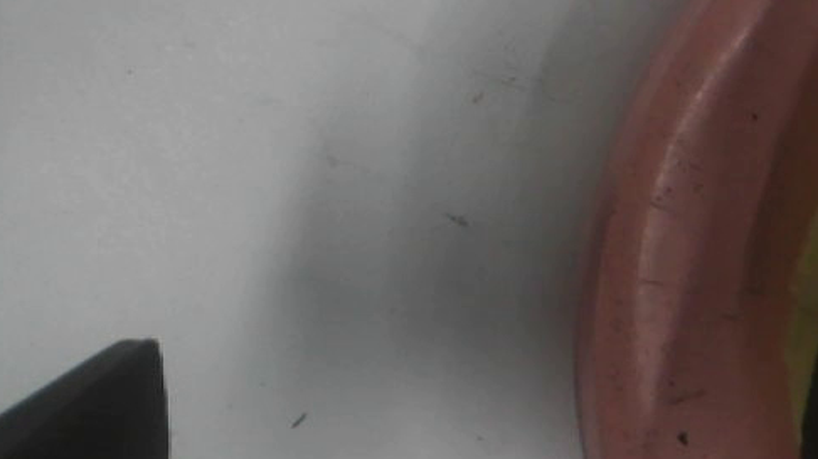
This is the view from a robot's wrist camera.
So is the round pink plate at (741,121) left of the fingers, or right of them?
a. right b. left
a.

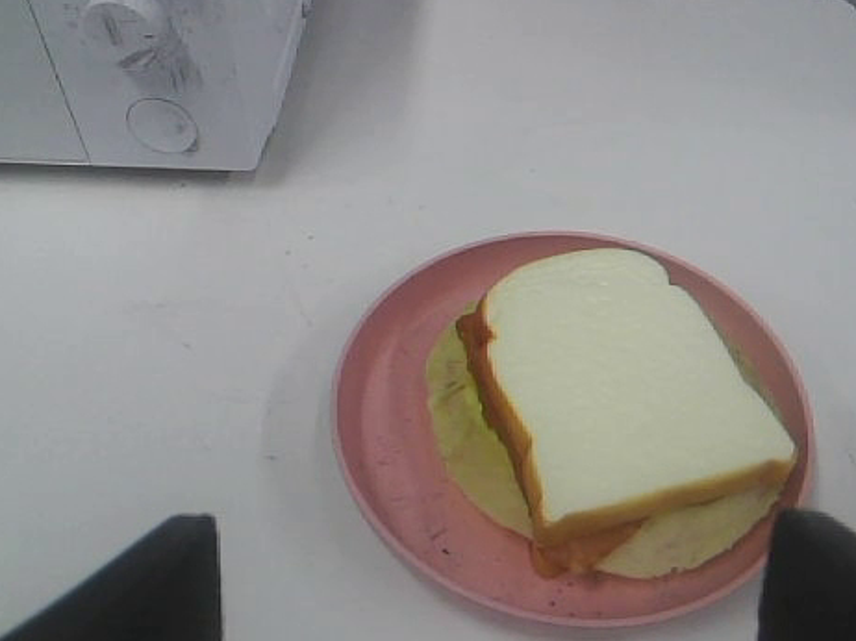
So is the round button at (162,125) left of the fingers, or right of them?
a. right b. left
b.

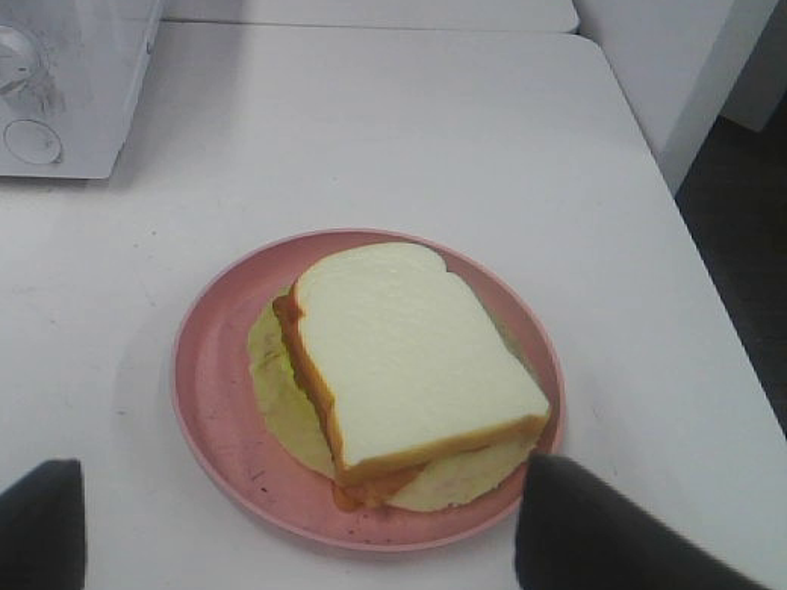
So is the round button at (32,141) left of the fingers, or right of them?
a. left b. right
a.

